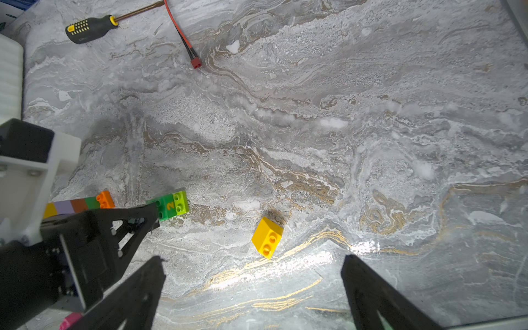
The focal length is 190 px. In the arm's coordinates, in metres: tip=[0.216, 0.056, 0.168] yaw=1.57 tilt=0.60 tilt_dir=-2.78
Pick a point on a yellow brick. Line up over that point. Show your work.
Yellow brick: at (266, 236)
Spot straight below the gripper: (284, 213)
Offset right in the picture ≈ -0.020 m
Offset up in the picture ≈ -0.023 m
Picture right, in the arm's axes = (cos(yaw), sin(yaw)) = (cos(1.57), sin(1.57)) = (0.001, 1.000)
Picture up, in the arm's axes = (-sin(yaw), cos(yaw)) = (-1.000, 0.001)
Move = offset right × picture right + offset up × picture up = -0.020 × (0.001, 1.000) + (-0.023) × (-1.000, 0.001) = (0.023, -0.020) m
Goal = tip + move = (0.216, 0.056) + (0.023, -0.020) = (0.239, 0.036) m
Length of the move = √(0.023² + (-0.020)²) = 0.030 m
Already lined up (within 0.02 m)? 0.030 ≥ 0.02, so no
